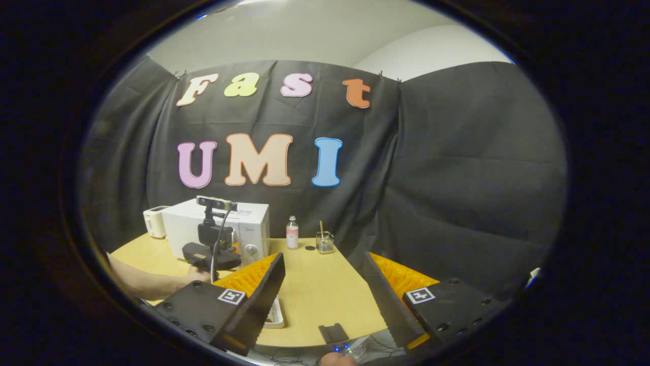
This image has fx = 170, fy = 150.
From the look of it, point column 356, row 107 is 91.5 centimeters from the camera.
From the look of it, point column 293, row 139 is 83.7 centimeters from the camera.
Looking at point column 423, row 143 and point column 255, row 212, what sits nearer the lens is point column 255, row 212.
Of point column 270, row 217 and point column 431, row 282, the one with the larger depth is point column 270, row 217.
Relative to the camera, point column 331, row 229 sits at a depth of 95.3 centimeters.
